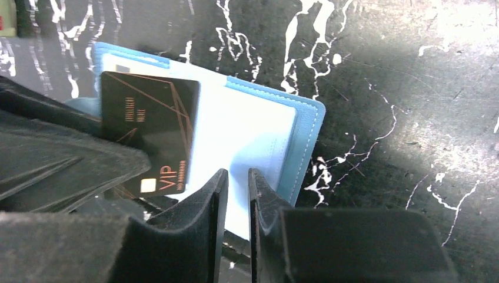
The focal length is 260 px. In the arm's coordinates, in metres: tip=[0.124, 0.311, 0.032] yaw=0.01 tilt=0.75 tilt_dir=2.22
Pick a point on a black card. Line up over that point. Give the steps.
Black card: at (149, 103)
Where the gripper would land: (245, 168)
Error right in the image ≈ -0.058 m
Error up in the image ≈ 0.040 m
Image right, in the arm's axes = (cos(yaw), sin(yaw)) = (cos(0.01), sin(0.01)) = (1.000, 0.010)
Image up, in the arm's axes = (-sin(yaw), cos(yaw)) = (-0.010, 1.000)
Move = error right × image right + error up × image up = -0.058 × (1.000, 0.010) + 0.040 × (-0.010, 1.000) = (-0.058, 0.039) m
Goal = tip + move = (0.124, 0.311) + (-0.058, 0.039) = (0.066, 0.350) m
Distance to move = √((-0.058)² + 0.039²) = 0.070 m
Already lined up (within 0.02 m)? 0.070 ≥ 0.02, so no
